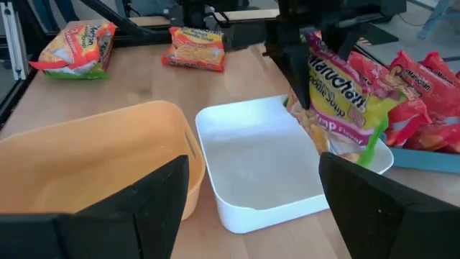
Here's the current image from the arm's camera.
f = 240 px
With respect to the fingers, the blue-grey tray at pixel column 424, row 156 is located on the right.
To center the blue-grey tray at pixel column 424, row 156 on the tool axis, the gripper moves 0.24 m to the right and 0.09 m down.
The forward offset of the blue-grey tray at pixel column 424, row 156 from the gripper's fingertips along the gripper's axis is 0.18 m.
